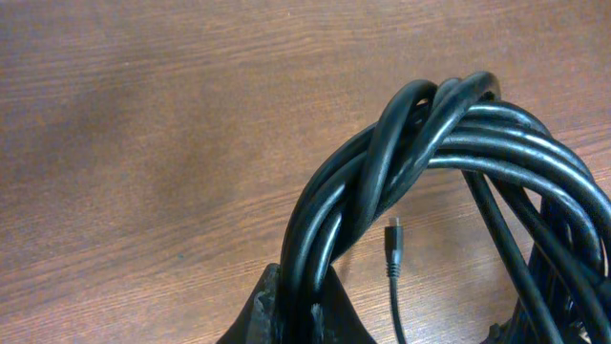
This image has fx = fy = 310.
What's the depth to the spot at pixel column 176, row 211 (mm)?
Maybe 259 millimeters.

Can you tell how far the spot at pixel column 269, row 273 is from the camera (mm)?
It's about 85 millimeters away.

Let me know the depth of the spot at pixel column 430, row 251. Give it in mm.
About 275 millimeters.

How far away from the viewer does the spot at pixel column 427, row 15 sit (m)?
That's 0.337 meters.

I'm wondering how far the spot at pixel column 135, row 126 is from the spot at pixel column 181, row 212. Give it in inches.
roughly 3.5 inches

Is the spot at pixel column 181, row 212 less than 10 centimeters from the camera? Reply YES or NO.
NO.

